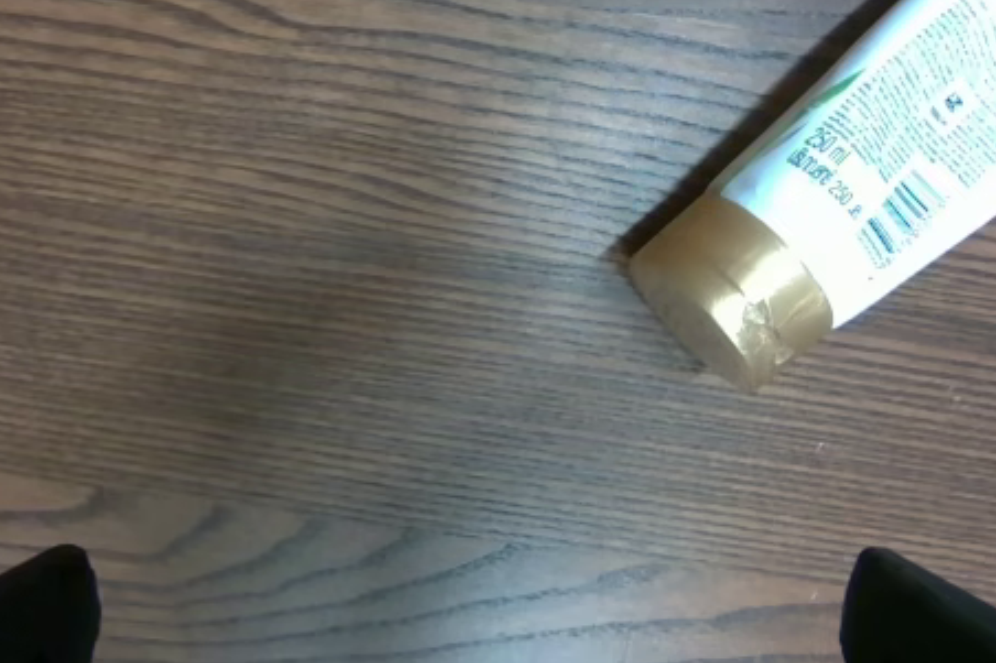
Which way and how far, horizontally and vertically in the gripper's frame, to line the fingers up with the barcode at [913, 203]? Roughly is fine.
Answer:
Go 4 in to the right and 1 in up.
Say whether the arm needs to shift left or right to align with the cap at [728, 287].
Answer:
I'd say right.
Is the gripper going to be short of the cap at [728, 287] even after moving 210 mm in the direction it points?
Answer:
Nope
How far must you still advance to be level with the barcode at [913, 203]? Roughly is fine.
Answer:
Approx. 4 in.
